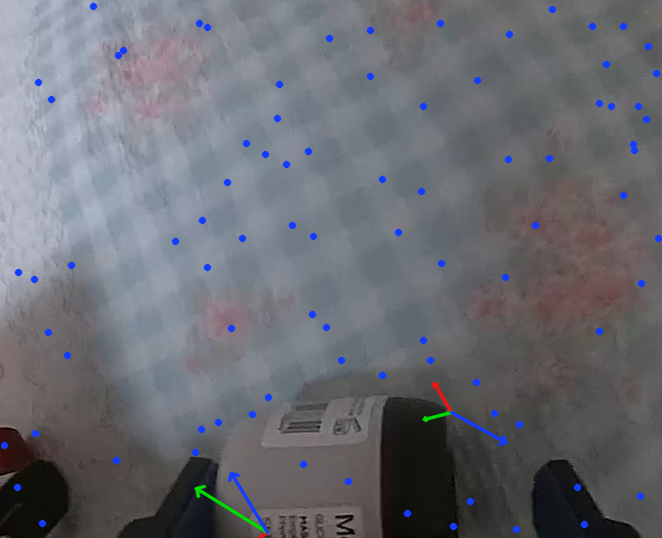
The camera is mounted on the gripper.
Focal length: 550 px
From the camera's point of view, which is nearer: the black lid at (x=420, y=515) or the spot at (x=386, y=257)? The black lid at (x=420, y=515).
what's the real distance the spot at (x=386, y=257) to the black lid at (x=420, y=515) Approximately 7.4 cm.
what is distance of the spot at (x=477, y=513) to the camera Approximately 12.6 cm.
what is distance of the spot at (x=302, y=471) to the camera Approximately 10.0 cm.
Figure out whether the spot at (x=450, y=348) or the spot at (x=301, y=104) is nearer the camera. The spot at (x=450, y=348).
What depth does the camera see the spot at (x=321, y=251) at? Approximately 15.4 cm.
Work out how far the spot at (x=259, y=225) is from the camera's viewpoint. Approximately 16.1 cm.
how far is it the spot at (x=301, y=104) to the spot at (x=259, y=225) Approximately 4.2 cm.
